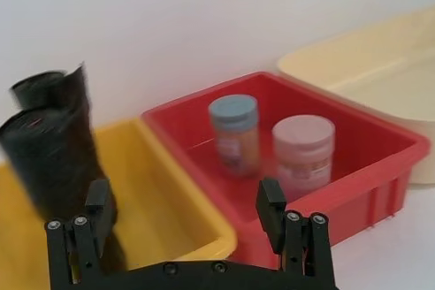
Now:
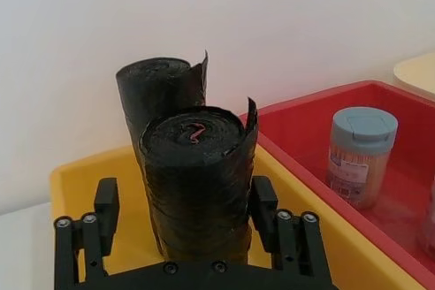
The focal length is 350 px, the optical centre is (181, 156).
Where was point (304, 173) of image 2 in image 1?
[177, 151]
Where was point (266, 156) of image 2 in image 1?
[154, 141]
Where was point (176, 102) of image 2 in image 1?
[55, 104]
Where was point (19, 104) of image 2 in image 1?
out of view
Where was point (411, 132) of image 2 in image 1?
[288, 111]
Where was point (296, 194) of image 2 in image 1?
[167, 167]
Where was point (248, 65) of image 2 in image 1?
[158, 68]
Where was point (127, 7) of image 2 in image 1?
[41, 31]
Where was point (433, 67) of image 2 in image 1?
[320, 55]
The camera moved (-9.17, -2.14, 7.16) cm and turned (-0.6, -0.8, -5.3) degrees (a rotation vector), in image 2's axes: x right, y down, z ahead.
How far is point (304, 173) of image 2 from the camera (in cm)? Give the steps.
Match in image 1: (177, 151)
Lens distortion: small
Corrected for the turn = (177, 151) rotated by (0.6, 0.8, 5.3) degrees = (183, 147)
Disparity in x = 183 - 304 = -121 px
Pixels from centre = 183 - 181 = 2 px
Depth = (focal length × move right - pixels from centre × move ahead) / disparity = (350 × (-9.17) - 2 × 7.16) / (-121) = (-3209.5 - 14.32) / (-121) = -3223.82 / (-121) = 26.6 cm
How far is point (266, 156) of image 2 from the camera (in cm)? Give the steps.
Match in image 1: (154, 141)
Lens distortion: small
Corrected for the turn = (154, 141) rotated by (0.6, 0.8, 5.3) degrees = (161, 135)
Disparity in x = 161 - 266 = -105 px
Pixels from centre = 161 - 181 = -20 px
Depth = (focal length × move right - pixels from centre × move ahead) / disparity = (350 × (-9.17) - (-20) × 7.16) / (-105) = (-3209.5 - (-143.2)) / (-105) = -3066.3 / (-105) = 29.2 cm
